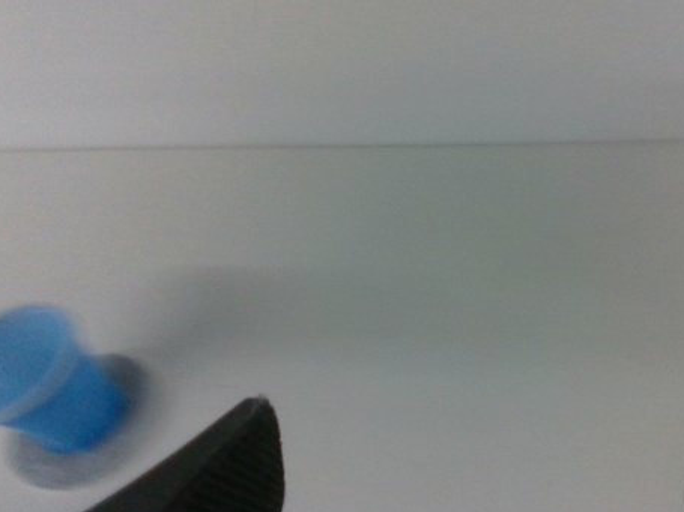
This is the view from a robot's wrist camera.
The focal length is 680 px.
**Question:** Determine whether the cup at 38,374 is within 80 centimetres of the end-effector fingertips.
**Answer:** yep

